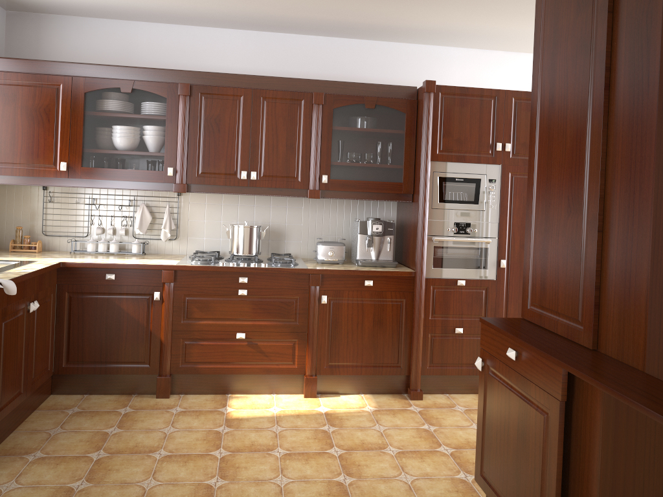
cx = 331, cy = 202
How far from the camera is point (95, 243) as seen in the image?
3.90 meters

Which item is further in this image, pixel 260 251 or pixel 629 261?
pixel 260 251

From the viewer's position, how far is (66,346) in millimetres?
3442

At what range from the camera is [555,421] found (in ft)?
5.73

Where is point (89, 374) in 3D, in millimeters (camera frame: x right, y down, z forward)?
(-1460, 1036, 3455)

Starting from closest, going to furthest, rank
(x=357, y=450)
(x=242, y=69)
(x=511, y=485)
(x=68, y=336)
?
1. (x=511, y=485)
2. (x=357, y=450)
3. (x=68, y=336)
4. (x=242, y=69)

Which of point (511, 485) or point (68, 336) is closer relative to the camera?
point (511, 485)

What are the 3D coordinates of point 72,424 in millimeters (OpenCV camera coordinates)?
(-1375, 1175, 3035)

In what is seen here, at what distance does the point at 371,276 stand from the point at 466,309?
68cm

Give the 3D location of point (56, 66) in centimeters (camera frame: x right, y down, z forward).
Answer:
(-170, -84, 354)

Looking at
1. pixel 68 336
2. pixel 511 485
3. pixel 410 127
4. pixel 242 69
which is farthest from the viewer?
pixel 242 69

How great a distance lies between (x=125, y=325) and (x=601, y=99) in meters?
2.88

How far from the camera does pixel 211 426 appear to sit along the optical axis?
3.08 metres

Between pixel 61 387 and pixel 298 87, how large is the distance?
2.36 m

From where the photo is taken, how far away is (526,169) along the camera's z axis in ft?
12.5

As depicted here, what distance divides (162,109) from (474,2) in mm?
2008

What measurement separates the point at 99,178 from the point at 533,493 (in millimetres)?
2915

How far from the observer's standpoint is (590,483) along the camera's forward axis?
1.67 metres

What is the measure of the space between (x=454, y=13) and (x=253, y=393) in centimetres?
269

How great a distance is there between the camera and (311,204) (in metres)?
4.20

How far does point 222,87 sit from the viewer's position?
12.0 ft

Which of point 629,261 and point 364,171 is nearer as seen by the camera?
point 629,261

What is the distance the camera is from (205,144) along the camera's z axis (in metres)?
3.64
